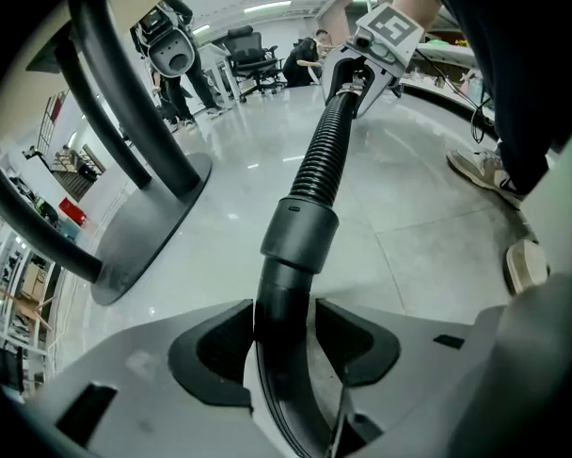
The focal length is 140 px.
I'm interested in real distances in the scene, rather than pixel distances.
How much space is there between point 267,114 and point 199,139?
348 millimetres

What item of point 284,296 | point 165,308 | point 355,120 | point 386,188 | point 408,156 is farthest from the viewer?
point 355,120

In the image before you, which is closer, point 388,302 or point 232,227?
point 388,302

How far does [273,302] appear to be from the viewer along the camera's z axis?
92 mm

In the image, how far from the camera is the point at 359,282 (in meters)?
0.125

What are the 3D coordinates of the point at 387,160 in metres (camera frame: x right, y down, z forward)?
(0.194, -0.132, 0.225)

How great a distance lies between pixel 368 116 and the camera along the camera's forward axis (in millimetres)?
393

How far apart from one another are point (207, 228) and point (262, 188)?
110 millimetres

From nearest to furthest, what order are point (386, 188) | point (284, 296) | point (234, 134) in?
point (284, 296) < point (386, 188) < point (234, 134)

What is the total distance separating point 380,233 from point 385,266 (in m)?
0.041

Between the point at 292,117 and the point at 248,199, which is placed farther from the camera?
the point at 292,117

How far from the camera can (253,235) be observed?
18.0 centimetres

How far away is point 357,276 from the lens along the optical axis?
0.128 m

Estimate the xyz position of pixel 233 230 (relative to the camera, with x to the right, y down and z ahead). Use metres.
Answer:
(-0.073, 0.002, 0.191)

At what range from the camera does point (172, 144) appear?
0.216m

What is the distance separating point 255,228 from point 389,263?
164 mm

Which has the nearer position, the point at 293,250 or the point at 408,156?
the point at 293,250

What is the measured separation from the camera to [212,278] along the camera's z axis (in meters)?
0.154

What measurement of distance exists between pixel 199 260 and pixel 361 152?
0.346 m

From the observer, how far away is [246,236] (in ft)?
0.596

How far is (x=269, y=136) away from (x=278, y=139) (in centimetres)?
5.0

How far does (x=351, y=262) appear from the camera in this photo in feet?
0.451

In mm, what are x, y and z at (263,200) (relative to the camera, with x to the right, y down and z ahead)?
(-34, -44, 215)
